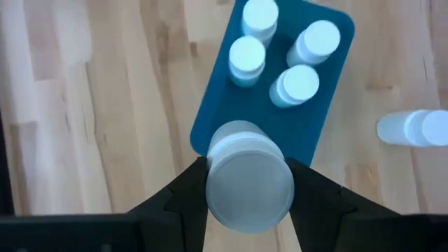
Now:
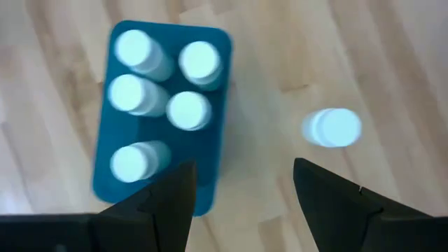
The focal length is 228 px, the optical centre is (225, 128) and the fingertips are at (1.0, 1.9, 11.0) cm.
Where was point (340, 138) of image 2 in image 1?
[439, 138]
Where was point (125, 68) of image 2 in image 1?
[240, 31]
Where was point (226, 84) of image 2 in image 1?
[340, 67]
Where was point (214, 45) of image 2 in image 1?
[338, 28]
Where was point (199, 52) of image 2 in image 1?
[324, 31]
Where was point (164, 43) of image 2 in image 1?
[281, 17]
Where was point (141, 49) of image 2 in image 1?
[270, 16]
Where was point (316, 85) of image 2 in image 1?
[400, 87]
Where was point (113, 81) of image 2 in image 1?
[237, 40]
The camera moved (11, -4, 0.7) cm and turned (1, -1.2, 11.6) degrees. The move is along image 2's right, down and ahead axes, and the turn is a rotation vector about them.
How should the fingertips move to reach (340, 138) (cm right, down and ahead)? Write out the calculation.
In image 1: (439, 138)
Lens distortion: small
Corrected for the turn = (439, 138) rotated by (-1, 1.2, -11.6) degrees = (446, 98)
Disparity in x = 446 − 340 = 106 px
Pixels from centre = 446 − 225 = 221 px
Depth = (focal length × move right − pixels from centre × move ahead) / disparity = (228 × 11 − 221 × 0.7) / 106 = (2508 − 154.7) / 106 = 2353.3 / 106 = 22.2 cm
Right of the camera = (x − centre x) × depth / focal length = (340 − 225) × 22.2 / 228 = 11.2 cm
Down from the camera = (y − centre y) × depth / focal length = (138 − 128) × 22.2 / 228 = 1.0 cm
From the fingertips = (right, down, depth) − fingertips = (11.2, 1.0, 22.2) − (1.0, 1.9, 11.0) = (10.2, -0.9, 11.2) cm
Is that point where the fingertips would close? no
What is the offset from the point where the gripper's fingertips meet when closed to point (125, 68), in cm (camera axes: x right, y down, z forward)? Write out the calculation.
In image 1: (240, 31)
Lens distortion: small
Corrected for the turn = (240, 31) rotated by (-1, 1.2, -11.6) degrees = (225, 34)
Disparity in x = 225 − 125 = 100 px
Pixels from centre = 225 − 225 = 0 px
Depth = (focal length × move right − pixels from centre × move ahead) / disparity = (228 × 11 − 0 × 0.7) / 100 = (2508 − 0) / 100 = 2508 / 100 = 25.1 cm
Right of the camera ≈ -11.2 cm
Down from the camera ≈ -6.7 cm
From the fingertips = (right, down, depth) − fingertips = (-11.2, -6.7, 25.1) − (1.0, 1.9, 11.0) = (-12.2, -8.6, 14.1) cm
Is that point where the fingertips would close? no
